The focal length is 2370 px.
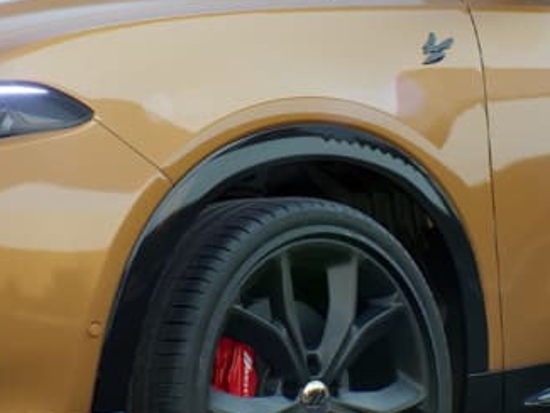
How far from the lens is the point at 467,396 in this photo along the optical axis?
473cm

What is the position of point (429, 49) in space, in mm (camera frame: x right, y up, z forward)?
(305, 310, 4692)

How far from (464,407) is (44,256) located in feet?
3.57

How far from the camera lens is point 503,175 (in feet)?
15.6

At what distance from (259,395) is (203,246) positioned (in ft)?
1.20

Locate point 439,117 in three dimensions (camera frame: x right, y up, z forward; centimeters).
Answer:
(32, 17, 465)

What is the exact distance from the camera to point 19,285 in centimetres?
402

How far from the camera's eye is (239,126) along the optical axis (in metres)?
4.31

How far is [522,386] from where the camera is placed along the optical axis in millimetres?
4836

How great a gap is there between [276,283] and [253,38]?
0.46m

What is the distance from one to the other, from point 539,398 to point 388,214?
50 centimetres

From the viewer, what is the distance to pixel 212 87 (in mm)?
4297

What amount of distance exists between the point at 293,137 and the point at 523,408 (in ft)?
2.75

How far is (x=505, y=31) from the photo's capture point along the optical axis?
486cm

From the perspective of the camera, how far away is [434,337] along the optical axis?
15.1ft

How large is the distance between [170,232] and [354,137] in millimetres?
475

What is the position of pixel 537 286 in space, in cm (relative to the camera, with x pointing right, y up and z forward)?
(54, -16, 483)

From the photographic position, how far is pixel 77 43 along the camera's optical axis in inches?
165
